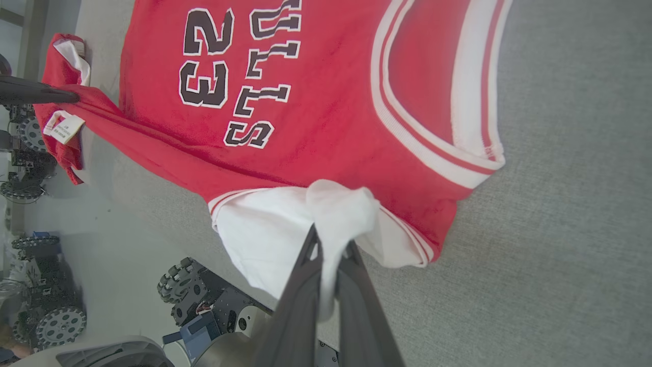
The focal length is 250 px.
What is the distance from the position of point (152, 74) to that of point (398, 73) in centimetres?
28.8

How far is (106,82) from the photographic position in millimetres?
361

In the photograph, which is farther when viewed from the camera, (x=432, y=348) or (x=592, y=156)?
(x=432, y=348)

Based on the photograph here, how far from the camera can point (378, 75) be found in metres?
0.166

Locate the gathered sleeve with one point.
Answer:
(264, 230)

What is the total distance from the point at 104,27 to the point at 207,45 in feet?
0.981

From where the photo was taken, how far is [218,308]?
0.576 m

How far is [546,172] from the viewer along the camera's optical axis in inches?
5.08

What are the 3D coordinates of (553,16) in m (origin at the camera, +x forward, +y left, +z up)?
(0.128, -0.125, 0.091)

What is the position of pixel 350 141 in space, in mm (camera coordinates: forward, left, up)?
(175, -18, 29)

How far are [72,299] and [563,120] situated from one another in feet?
6.513

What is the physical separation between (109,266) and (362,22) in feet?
4.920

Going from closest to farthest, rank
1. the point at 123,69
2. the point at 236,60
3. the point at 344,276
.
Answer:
the point at 344,276, the point at 236,60, the point at 123,69

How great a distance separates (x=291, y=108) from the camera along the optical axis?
0.195 metres

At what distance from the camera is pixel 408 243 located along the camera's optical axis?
14.0 cm

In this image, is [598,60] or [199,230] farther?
[199,230]

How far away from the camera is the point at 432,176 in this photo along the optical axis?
152 mm

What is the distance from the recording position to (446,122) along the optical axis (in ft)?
0.486
